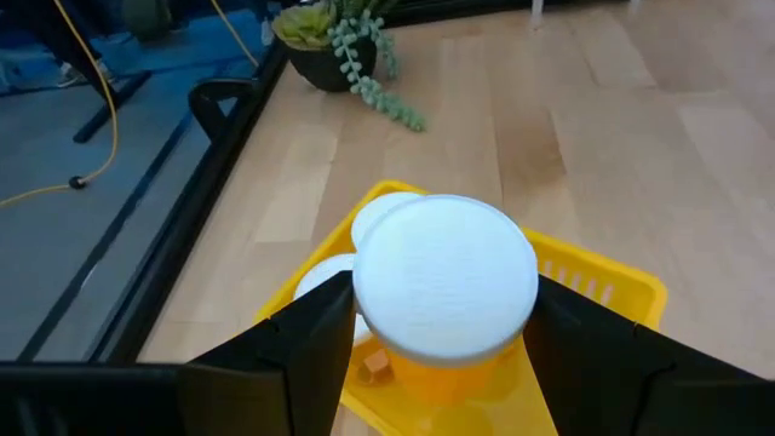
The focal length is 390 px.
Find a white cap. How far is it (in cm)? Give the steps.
Pixel: (445, 271)
Edges: (354, 280), (537, 280)
Apparent size = 537 - 354 = 183 px
Actual size ~ 4.3 cm
Depth = focal length * actual size / apparent size = 390 * 4.3 / 183 = 9.2 cm
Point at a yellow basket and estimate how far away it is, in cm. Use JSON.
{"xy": [506, 411], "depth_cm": 19.3}
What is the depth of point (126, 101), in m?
2.502
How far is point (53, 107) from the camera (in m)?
2.638
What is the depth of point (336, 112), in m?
0.398
